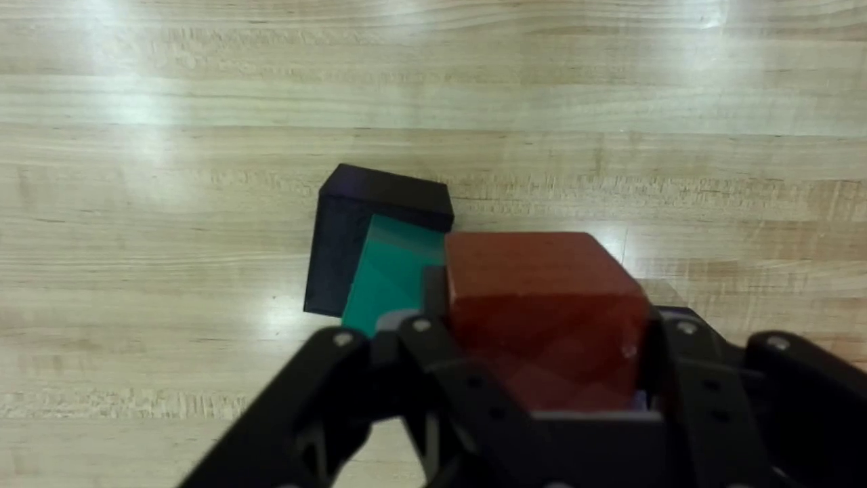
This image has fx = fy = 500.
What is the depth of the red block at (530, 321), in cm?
13.1
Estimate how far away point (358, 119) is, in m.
0.290
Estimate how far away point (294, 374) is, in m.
0.103
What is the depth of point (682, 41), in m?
0.276
